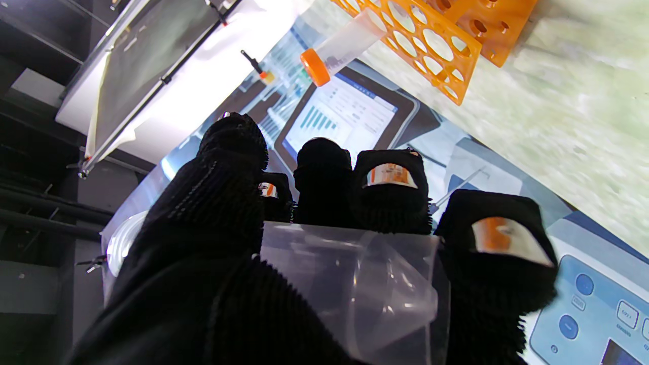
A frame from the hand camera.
Input: closer to camera: the spot at [555, 344] or the capped tube at pixel [339, 48]?
Output: capped tube at pixel [339, 48]
Input: How much larger is the depth of the spot at [26, 88] than that of the spot at [439, 165]? I need it in cm.
Output: 256.6
Input: How far does the camera sit from the spot at [564, 284]? I need it in cm.
Output: 44.5
Input: Need the farther of the spot at [14, 36] and the spot at [603, 41] from the camera.
Output: spot at [14, 36]
